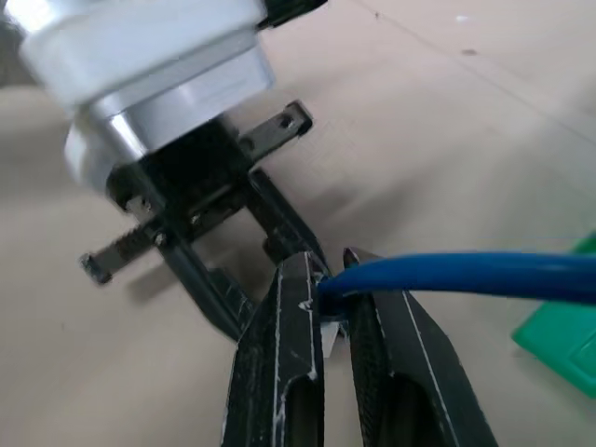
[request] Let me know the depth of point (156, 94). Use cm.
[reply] 7.8 cm
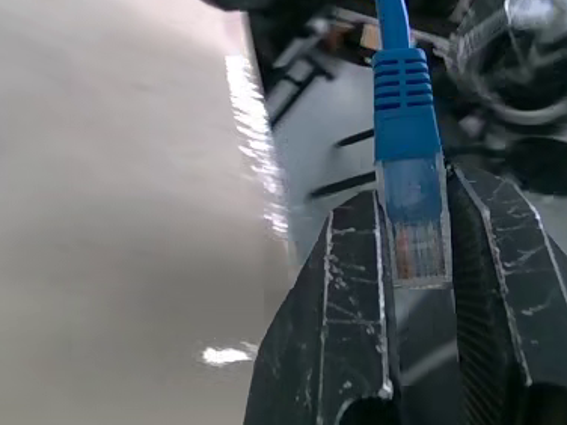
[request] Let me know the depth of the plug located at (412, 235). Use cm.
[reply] 8.9 cm
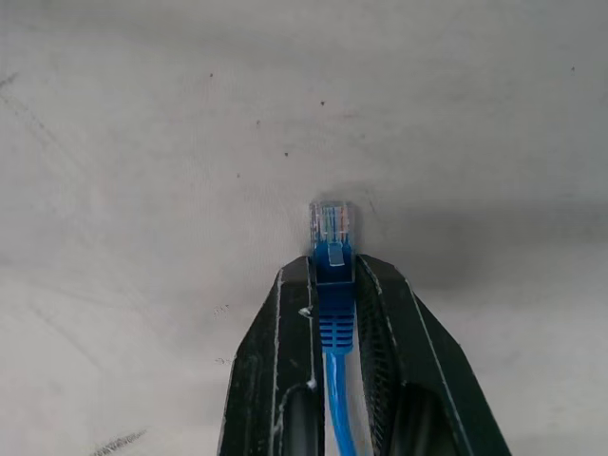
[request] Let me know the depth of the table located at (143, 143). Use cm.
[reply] 9.2 cm
